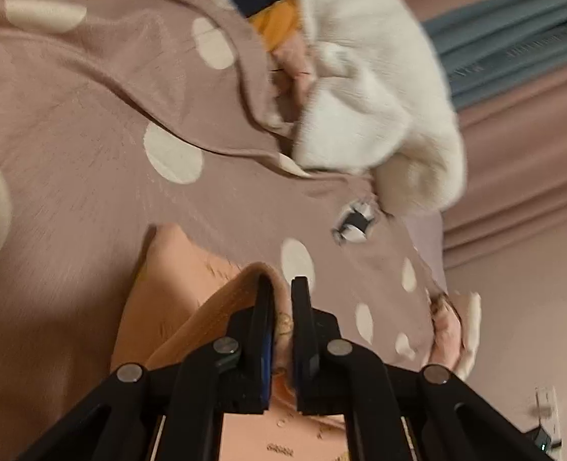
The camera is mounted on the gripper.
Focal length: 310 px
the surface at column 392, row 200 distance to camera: 508 mm.
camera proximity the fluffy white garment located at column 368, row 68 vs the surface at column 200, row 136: The surface at column 200, row 136.
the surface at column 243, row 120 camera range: 330 mm.
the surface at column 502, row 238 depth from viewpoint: 1381 mm.
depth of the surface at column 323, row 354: 78 mm.
